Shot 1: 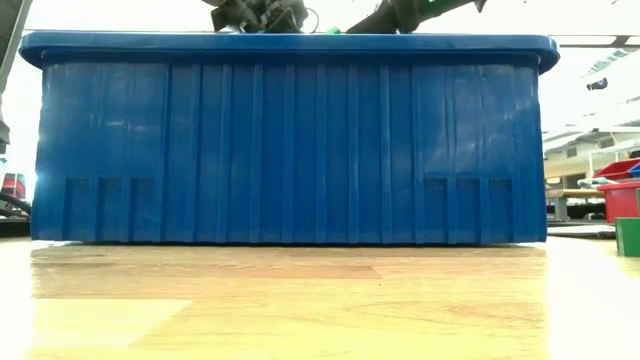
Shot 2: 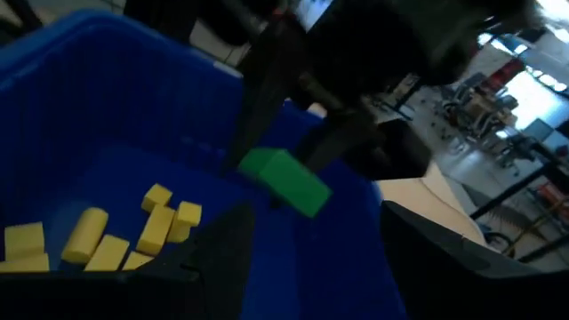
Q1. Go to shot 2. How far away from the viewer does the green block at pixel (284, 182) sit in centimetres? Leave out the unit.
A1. 12.5

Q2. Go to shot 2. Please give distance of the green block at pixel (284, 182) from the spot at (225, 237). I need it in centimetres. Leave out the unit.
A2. 5.6

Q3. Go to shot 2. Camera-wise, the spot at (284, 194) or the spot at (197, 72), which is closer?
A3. spot at (284, 194)

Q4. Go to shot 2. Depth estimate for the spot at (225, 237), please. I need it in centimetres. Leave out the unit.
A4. 7.1

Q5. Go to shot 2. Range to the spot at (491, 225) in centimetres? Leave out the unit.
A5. 283.7

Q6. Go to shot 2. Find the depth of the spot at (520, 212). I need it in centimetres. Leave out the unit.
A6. 350.5

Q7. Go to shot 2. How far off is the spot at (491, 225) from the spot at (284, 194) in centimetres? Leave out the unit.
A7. 343.8

